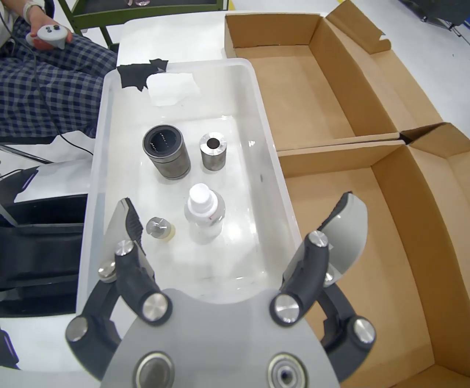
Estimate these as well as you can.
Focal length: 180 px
| true width of the grey metal cylinder at pixel (x=172, y=165) (centimeters) | 5 |
| approx. length of the grey metal cylinder at pixel (x=172, y=165) (centimeters) | 8 |
| the grey metal cylinder at pixel (x=172, y=165) z-depth (centimeters) | 24 |
